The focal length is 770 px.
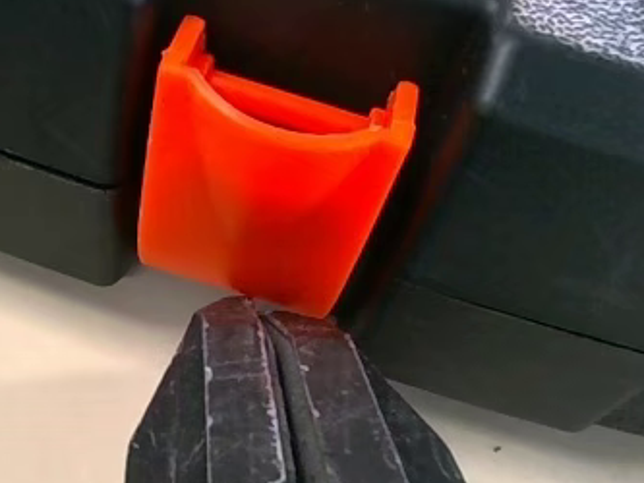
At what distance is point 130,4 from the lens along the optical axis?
7.9 centimetres

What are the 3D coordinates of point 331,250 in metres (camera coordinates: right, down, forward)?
(0.001, 0.001, 0.093)

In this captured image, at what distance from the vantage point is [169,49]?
8.4cm

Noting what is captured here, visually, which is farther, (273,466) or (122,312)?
(122,312)

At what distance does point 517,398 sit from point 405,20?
5.7cm

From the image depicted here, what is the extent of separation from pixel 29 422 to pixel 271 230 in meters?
0.047

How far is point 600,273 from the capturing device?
9.2 cm

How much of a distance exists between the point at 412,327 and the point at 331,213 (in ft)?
0.076

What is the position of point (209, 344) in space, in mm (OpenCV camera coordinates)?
(-13, 12, 84)

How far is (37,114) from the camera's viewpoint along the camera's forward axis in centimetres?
8.9

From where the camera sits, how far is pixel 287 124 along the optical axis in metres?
0.089

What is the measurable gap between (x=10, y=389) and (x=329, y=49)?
66mm

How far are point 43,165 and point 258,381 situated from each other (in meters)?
0.042

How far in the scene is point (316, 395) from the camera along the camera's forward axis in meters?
0.075

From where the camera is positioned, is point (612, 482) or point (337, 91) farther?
point (612, 482)

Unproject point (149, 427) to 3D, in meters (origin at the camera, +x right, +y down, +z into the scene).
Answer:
(-0.016, 0.018, 0.071)

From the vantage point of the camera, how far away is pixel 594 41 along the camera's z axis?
0.275 ft

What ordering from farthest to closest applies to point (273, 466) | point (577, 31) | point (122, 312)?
point (122, 312)
point (577, 31)
point (273, 466)

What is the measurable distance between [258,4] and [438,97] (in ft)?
0.073

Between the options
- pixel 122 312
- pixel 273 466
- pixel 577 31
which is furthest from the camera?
pixel 122 312

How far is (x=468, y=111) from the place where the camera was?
82mm

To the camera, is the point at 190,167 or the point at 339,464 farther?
the point at 190,167

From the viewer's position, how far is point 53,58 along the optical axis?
8.4 centimetres
